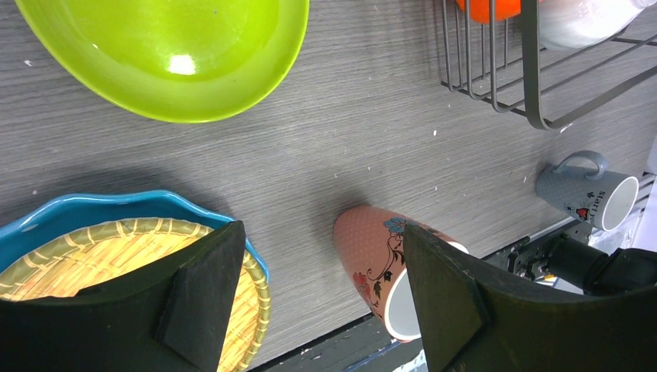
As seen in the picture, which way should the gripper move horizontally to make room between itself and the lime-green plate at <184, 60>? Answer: right
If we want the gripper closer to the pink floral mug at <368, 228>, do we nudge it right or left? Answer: right
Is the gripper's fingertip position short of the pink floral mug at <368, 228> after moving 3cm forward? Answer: Yes.
